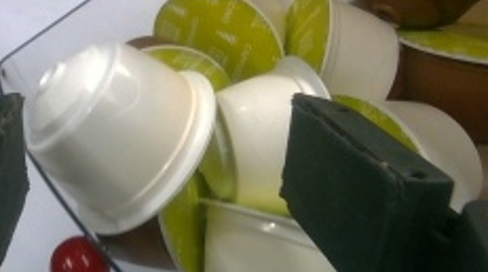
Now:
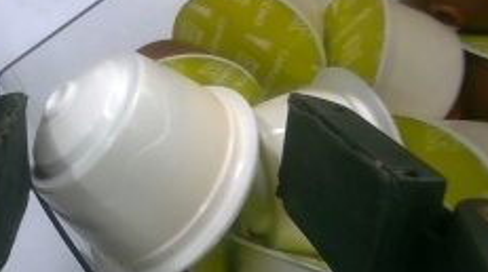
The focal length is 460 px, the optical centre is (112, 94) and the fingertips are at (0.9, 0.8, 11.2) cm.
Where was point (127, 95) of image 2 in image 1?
[105, 71]
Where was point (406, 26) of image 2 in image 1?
[350, 22]
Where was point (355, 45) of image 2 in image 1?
[308, 38]
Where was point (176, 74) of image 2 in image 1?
[150, 58]
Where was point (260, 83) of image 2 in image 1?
[228, 72]
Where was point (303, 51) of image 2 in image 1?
[264, 45]
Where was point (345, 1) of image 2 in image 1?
[302, 2]
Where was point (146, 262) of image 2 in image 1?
[122, 211]
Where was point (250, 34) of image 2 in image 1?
[219, 31]
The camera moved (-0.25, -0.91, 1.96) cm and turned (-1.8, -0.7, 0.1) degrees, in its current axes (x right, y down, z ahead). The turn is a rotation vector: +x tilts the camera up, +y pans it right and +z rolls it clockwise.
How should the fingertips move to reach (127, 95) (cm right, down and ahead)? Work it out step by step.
Match in image 1: (105, 71)
Lens distortion: small
Corrected for the turn = (105, 71) rotated by (1.8, 0.7, -0.1) degrees = (111, 56)
Parallax in y = 56 - 95 = -39 px
Pixels from centre = 56 - 94 = -38 px
Depth = (focal length * move down - pixels from centre * move ahead) / parallax = (460 * (-0.91) - (-38) * 1.96) / (-39) = (-418.6 - (-74.48)) / (-39) = -344.12 / (-39) = 8.8 cm
Right of the camera = (x - centre x) * depth / focal length = (127 - 112) * 8.8 / 460 = 0.3 cm
Down from the camera = (y - centre y) * depth / focal length = (95 - 94) * 8.8 / 460 = 0.0 cm
From the fingertips = (right, down, depth) - fingertips = (0.3, 0.0, 8.8) - (0.9, 0.8, 11.2) = (-0.6, -0.8, -2.4) cm
Would the fingertips close on that exact spot? maybe
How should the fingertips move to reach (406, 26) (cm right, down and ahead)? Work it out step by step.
Match in image 1: (350, 22)
Lens distortion: small
Corrected for the turn = (350, 22) rotated by (1.8, 0.7, -0.1) degrees = (358, 6)
Parallax in x = 358 - 406 = -48 px
Pixels from centre = 358 - 112 = 246 px
Depth = (focal length * move right - pixels from centre * move ahead) / parallax = (460 * (-0.25) - 246 * 1.96) / (-48) = (-115 - 482.16) / (-48) = -597.16 / (-48) = 12.4 cm
Right of the camera = (x - centre x) * depth / focal length = (406 - 112) * 12.4 / 460 = 7.9 cm
Down from the camera = (y - centre y) * depth / focal length = (26 - 94) * 12.4 / 460 = -1.8 cm
From the fingertips = (right, down, depth) - fingertips = (7.9, -1.8, 12.4) - (0.9, 0.8, 11.2) = (7.0, -2.6, 1.2) cm
Would the fingertips close on that exact spot? no
